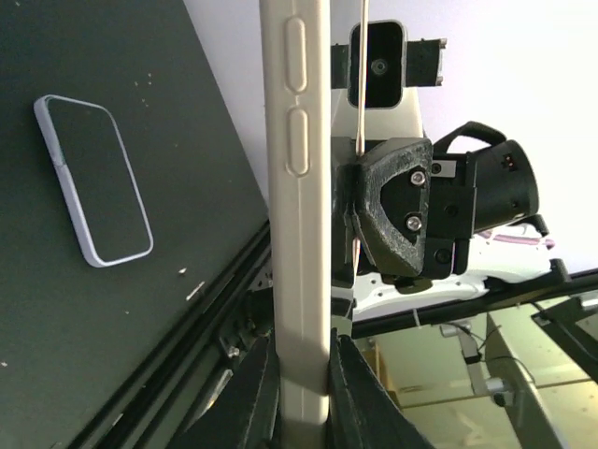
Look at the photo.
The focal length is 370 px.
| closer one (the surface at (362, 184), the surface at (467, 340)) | surface at (362, 184) |
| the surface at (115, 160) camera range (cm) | 35.4 |
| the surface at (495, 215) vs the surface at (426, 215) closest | surface at (426, 215) |
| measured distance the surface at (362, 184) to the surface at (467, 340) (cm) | 80.0 |
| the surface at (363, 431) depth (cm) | 5.2 |
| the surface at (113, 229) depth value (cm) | 32.9 |
